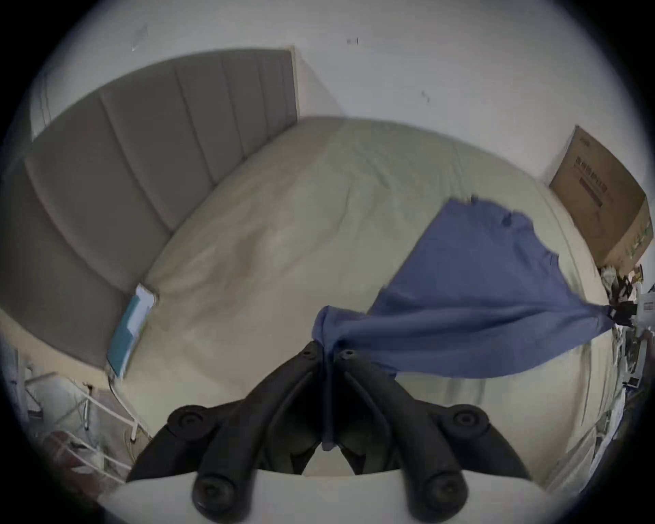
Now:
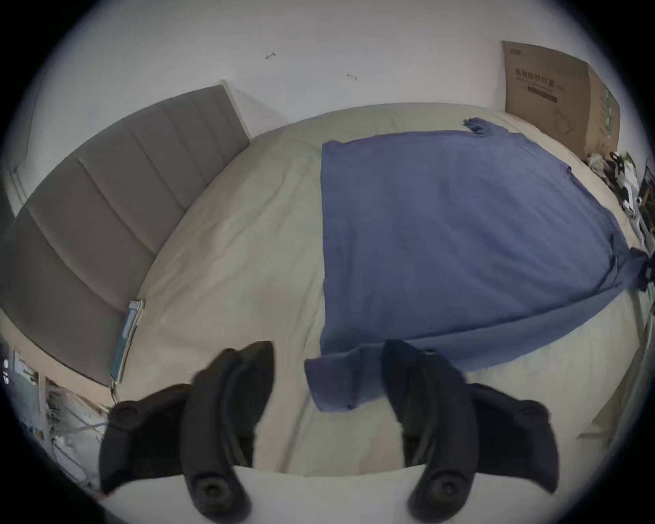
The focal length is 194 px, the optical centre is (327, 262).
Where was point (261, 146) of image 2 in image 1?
[313, 135]
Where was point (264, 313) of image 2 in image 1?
hidden
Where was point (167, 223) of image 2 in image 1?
[194, 197]
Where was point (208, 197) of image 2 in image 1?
[247, 180]
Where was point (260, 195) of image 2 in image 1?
[317, 217]
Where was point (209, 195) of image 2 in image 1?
[248, 179]
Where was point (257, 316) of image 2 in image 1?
hidden
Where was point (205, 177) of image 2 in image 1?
[246, 150]
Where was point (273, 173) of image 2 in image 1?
[332, 189]
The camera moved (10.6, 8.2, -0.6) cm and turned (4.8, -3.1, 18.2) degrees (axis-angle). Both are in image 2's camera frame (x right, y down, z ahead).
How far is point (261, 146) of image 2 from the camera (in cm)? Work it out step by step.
Match in image 1: (313, 135)
Lens distortion: too large to triangulate
Depth ≈ 61.8 cm
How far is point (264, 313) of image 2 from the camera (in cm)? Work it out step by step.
Match in image 1: hidden, so can't triangulate
Depth ≈ 17.8 cm
